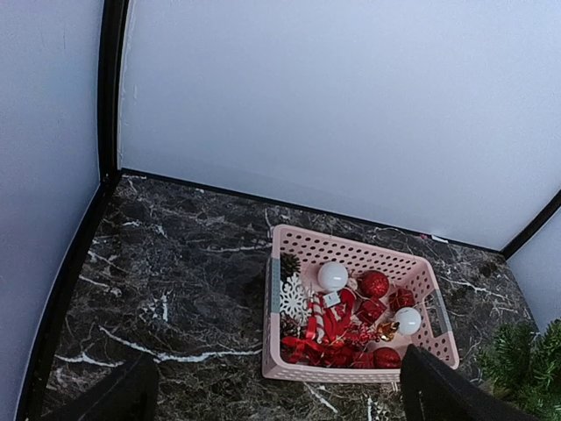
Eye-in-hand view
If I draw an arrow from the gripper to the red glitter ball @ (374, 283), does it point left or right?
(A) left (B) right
(B) right
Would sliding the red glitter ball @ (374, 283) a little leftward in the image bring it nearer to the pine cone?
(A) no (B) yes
(B) yes
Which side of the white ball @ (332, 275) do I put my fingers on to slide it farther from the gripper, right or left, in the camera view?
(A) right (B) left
(B) left
